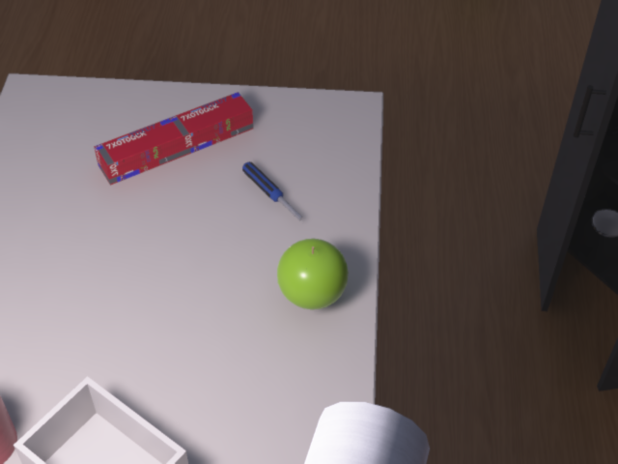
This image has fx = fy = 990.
Input: Which is at a greater distance from the camera, point (x=138, y=173) or point (x=135, y=453)? Tell me briefly.
Output: That would be point (x=138, y=173).
Input: Which sits further from the lens, the box located at (x=174, y=137) or point (x=560, y=123)? Tell me briefly.
Output: My answer is point (x=560, y=123).
Input: How far away does the screwdriver located at (x=267, y=187) sit from the point where this was shot, in m? Tell me briefly.
Output: Depth: 1.26 metres.
Input: For point (x=257, y=75) and point (x=223, y=119), whose distance to the camera is larger? Tell me briefly.
Output: Probably point (x=257, y=75).
Input: What is the depth value of point (x=248, y=119), in m? Tell me briefly.
Output: I'd say 1.34 metres.
